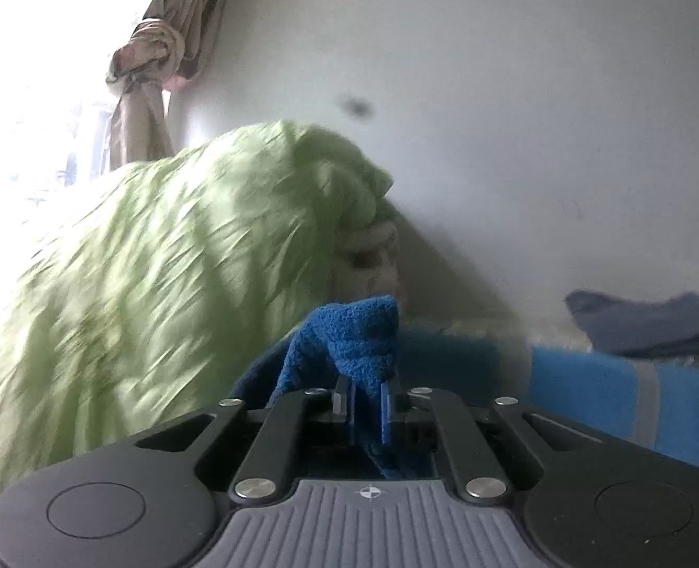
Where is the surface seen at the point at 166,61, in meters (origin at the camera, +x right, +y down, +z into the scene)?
(-0.532, -0.634, 0.895)

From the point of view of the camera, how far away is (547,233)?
0.723 meters

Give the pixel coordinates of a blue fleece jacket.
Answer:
[352, 340]

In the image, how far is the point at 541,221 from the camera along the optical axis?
726mm

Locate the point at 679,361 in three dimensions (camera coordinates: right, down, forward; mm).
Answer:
(542, 129, 459)

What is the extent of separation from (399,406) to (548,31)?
0.957 meters

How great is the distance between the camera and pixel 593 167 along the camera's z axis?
0.675 m

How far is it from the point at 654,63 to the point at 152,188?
101.4 cm

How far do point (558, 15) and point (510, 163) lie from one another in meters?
0.424

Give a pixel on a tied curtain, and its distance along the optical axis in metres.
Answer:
[153,50], 0.835 metres

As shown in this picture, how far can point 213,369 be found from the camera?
0.212 m

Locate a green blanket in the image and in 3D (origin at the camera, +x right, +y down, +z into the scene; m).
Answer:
(148, 301), at (-0.123, 0.011, 0.215)

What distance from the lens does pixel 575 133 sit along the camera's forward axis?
26.88 inches

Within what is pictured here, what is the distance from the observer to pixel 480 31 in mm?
737

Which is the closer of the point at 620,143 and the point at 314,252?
the point at 314,252

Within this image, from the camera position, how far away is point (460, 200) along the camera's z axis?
0.787m

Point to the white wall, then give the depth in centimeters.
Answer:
[525, 91], 71.5 centimeters

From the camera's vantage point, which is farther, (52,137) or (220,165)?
(52,137)

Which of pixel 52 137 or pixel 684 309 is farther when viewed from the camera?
pixel 52 137

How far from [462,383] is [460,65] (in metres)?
0.707

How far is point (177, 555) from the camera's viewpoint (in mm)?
42
